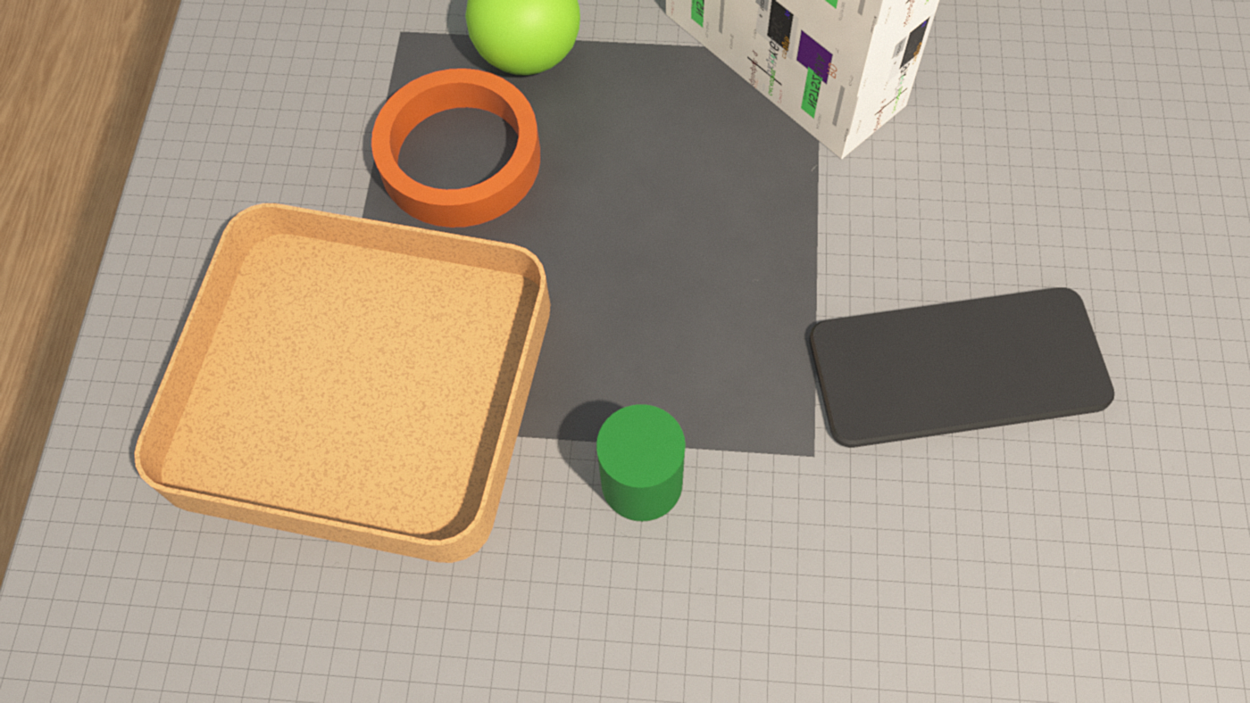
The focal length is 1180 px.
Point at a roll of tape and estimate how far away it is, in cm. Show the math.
Pixel: (441, 98)
Endpoints: (380, 173), (535, 122)
Size in the image = sqrt((535 - 380)^2 + (173 - 122)^2) = 163 px
Real size ≈ 9.5 cm
Depth = focal length * real size / size in the image = 1180 * 9.5 / 163 = 68.8 cm
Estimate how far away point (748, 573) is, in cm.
59.9
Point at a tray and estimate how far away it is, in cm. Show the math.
Pixel: (350, 382)
Endpoints: (178, 342), (523, 413)
Size in the image = sqrt((523 - 178)^2 + (413 - 342)^2) = 352 px
Real size ≈ 18.9 cm
Depth = focal length * real size / size in the image = 1180 * 18.9 / 352 = 63.4 cm
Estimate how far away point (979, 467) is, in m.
0.62
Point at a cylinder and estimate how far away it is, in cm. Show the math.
Pixel: (641, 462)
Endpoints: (599, 468), (684, 457)
Size in the image = sqrt((684 - 599)^2 + (468 - 457)^2) = 86 px
Real size ≈ 4.1 cm
Depth = focal length * real size / size in the image = 1180 * 4.1 / 86 = 56.3 cm
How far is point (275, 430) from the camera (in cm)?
63.4
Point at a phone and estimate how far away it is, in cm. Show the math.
Pixel: (959, 367)
Endpoints: (819, 386), (1098, 346)
Size in the image = sqrt((1098 - 819)^2 + (386 - 346)^2) = 282 px
Real size ≈ 15.4 cm
Depth = focal length * real size / size in the image = 1180 * 15.4 / 282 = 64.4 cm
